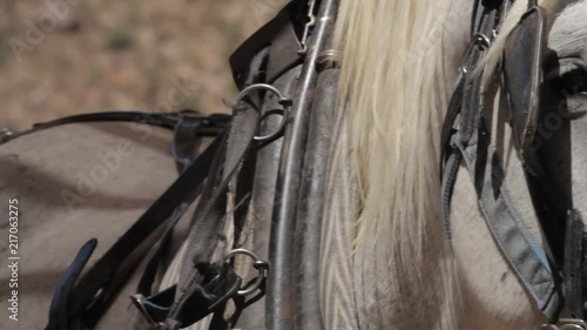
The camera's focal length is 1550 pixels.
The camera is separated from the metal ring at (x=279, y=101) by 1.93 meters.
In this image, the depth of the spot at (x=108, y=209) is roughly 2.28 meters.
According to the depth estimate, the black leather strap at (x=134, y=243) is 2.10 meters from the camera.
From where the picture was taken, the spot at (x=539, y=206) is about 1.67 meters away.
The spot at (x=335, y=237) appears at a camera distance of 1.84 meters.
